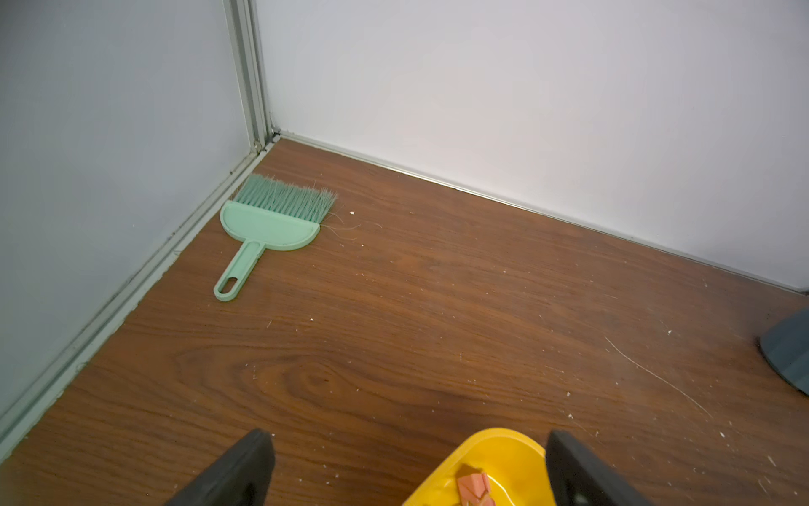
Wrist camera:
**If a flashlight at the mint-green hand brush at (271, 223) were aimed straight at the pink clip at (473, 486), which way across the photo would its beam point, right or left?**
right

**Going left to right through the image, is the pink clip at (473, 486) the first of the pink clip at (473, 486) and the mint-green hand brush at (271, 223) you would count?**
no

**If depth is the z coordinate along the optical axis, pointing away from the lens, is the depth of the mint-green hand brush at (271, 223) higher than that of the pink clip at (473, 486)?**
yes

